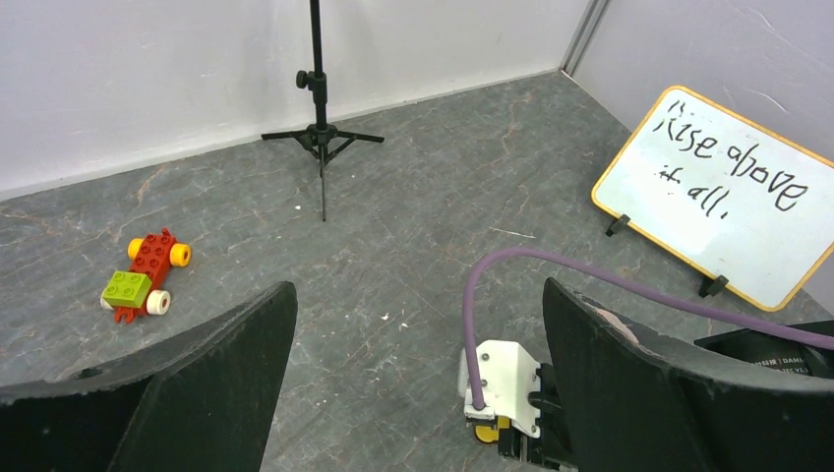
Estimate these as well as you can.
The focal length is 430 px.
[request] tcp to the green block along the approach axis, how far
Answer in cm. No need to be exact. Number only.
[reply] 16
[request] Relative to my gripper, is the green block on the left or the right?
[reply] left
